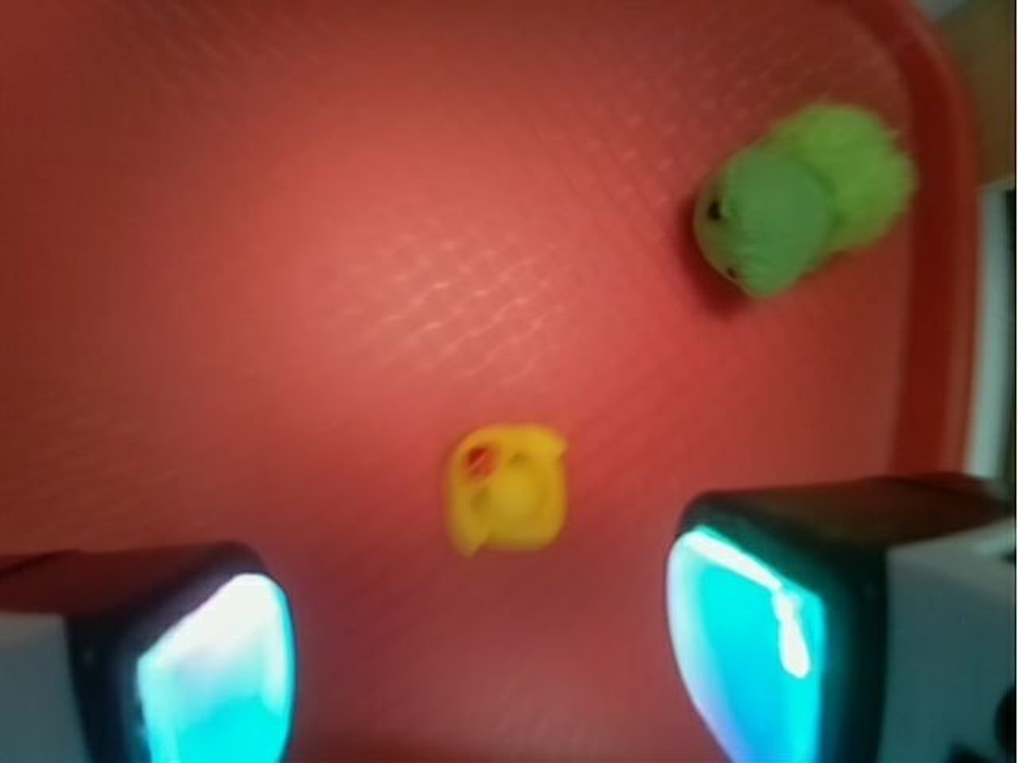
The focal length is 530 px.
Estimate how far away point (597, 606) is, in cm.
14.9
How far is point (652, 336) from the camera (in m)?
0.154
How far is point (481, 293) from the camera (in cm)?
14.8
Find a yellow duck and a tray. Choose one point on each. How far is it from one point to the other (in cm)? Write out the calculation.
Yellow duck: at (506, 488), depth ≈ 14.3 cm
Tray: at (320, 286), depth ≈ 14.1 cm
Difference in the image plane ≈ 7.4 cm
Depth difference = 14.3 − 14.1 = 0.2 cm
Total distance = √(difference in the image plane² + depth difference²) = √(7.4² + 0.2²) = 7.4 cm
